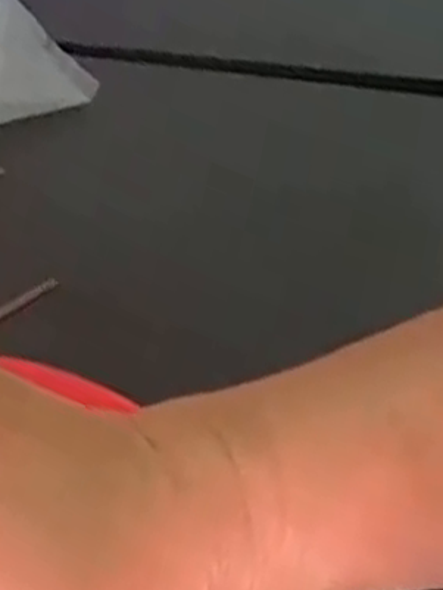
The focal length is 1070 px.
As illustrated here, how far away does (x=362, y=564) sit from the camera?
231 mm

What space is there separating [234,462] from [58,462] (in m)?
0.04

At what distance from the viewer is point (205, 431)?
21.7 cm

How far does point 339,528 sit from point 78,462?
6.1 centimetres

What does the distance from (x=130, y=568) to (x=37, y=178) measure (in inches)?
12.84

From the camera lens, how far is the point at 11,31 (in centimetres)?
52.6

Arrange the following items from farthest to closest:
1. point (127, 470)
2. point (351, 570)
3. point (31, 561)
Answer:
1. point (351, 570)
2. point (127, 470)
3. point (31, 561)

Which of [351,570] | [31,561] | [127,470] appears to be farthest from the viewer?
[351,570]

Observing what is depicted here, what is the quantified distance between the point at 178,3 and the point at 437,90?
0.27 m

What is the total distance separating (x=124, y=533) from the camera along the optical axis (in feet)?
0.61

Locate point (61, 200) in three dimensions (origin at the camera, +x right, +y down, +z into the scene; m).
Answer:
(-0.075, -0.044, 0.497)

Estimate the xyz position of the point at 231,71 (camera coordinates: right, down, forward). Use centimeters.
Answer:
(0.5, -10.8, 51.2)

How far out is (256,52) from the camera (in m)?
0.68

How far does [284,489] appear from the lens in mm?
214

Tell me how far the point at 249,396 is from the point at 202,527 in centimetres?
5.0

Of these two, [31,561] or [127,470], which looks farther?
[127,470]

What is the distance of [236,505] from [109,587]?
35 mm

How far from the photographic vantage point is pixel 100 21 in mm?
691

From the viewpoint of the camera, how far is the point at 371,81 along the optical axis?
496 mm

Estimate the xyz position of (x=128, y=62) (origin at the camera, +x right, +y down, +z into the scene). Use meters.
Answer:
(-0.046, -0.115, 0.521)

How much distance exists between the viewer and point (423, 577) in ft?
0.81

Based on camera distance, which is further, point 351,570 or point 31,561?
point 351,570
